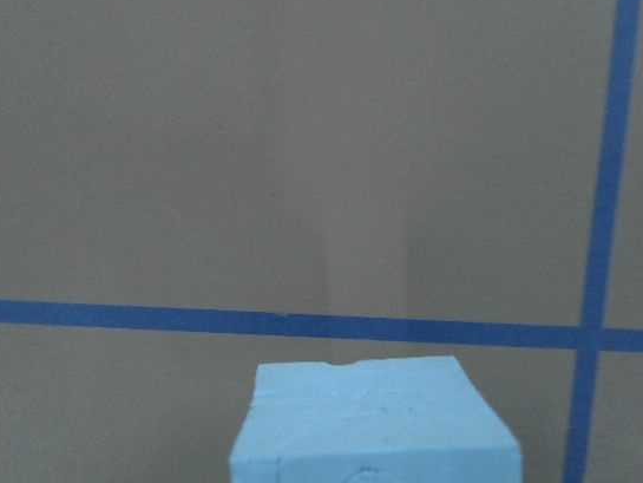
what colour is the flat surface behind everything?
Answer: grey
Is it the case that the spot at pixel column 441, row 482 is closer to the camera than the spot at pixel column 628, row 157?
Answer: Yep
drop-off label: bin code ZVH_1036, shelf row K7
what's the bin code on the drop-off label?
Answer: ZVH_1036
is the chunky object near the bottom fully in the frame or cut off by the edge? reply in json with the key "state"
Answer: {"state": "cut off"}
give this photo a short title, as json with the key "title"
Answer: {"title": "a block near crossing lines on a plain surface"}
